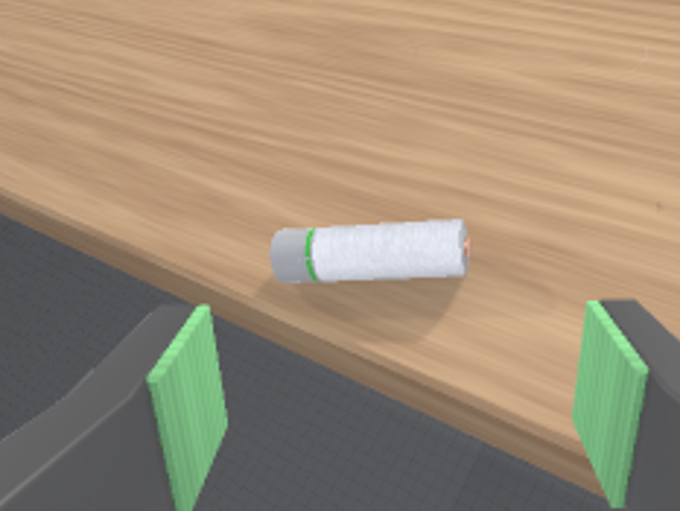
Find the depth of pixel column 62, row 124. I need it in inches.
9.7 inches

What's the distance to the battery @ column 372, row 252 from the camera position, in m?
0.151 meters

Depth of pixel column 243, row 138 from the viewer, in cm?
21.2 centimeters

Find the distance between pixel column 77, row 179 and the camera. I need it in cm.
22.5 centimeters

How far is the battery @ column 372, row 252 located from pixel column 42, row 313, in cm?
145.6 centimeters

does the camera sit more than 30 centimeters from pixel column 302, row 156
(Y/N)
N

